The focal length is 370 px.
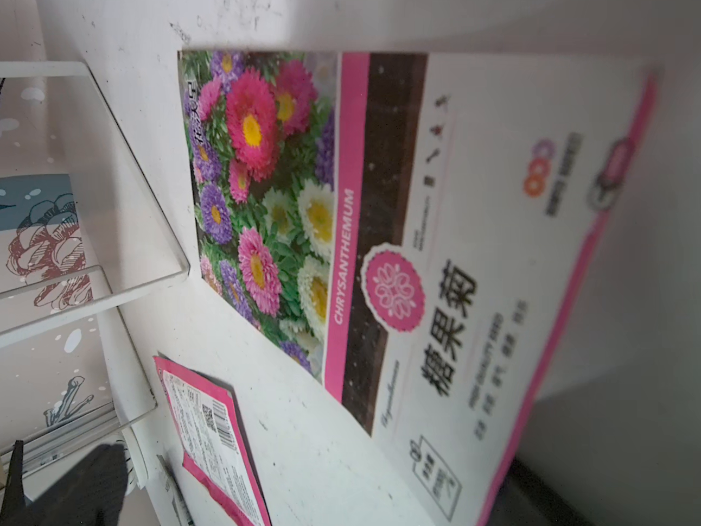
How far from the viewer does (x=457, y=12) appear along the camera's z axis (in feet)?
0.259

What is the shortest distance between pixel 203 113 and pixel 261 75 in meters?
0.050

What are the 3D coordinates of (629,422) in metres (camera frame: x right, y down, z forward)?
(0.053, 0.029, 0.081)

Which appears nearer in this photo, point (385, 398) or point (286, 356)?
point (385, 398)

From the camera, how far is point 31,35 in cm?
40.2

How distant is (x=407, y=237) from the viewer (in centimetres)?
9.7

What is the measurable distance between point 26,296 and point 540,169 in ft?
2.641

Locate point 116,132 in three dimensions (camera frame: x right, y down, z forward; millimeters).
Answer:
(-182, -95, 257)

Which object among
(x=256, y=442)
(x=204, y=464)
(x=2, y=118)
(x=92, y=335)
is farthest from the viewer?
(x=92, y=335)

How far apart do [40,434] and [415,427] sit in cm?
103.4

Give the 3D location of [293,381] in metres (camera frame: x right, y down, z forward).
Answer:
(-0.027, 0.051, 0.166)

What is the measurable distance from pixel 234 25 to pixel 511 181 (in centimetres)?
11.3

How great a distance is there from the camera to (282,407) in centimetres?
18.1

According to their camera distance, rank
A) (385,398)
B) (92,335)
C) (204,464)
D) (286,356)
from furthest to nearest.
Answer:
(92,335)
(204,464)
(286,356)
(385,398)

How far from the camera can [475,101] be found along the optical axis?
0.078 metres

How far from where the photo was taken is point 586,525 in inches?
2.88

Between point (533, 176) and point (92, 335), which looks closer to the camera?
point (533, 176)

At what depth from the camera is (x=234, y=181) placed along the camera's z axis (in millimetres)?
152

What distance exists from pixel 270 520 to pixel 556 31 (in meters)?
0.269

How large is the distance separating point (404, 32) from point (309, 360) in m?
0.109

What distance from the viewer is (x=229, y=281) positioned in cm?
18.2

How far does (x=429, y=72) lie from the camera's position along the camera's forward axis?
0.083m

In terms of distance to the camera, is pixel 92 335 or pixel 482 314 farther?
pixel 92 335
